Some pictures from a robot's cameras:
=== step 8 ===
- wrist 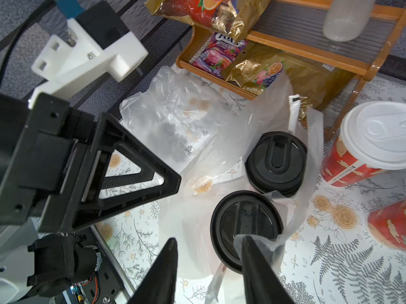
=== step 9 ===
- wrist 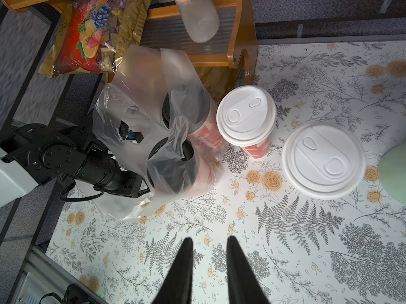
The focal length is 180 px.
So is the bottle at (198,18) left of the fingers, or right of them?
Left.
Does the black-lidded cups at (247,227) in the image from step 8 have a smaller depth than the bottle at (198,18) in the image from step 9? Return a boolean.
True
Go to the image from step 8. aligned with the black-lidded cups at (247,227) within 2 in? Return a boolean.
False
